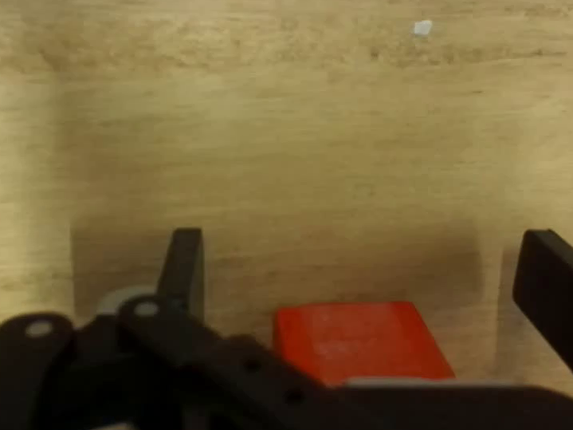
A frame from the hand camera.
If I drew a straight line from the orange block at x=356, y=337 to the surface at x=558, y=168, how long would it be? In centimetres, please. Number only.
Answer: 8.0
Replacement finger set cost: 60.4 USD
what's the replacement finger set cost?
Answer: The replacement finger set costs 60.4 USD.
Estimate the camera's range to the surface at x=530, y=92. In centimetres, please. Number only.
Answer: 17.1
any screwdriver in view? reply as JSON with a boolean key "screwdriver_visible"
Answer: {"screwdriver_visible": false}
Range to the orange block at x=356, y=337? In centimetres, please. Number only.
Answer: 15.4
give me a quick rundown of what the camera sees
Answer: A light wood-grain surface fills most of the view, with black gripper parts along the bottom and at the right edge. A red block-like object sits at the bottom between the fingers, partly hidden by the gripper. There's also a tiny whitish speck near the top right.
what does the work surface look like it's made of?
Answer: It looks like wood, with a light tan grain.
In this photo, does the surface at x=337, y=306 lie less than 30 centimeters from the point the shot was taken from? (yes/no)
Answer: Yes.
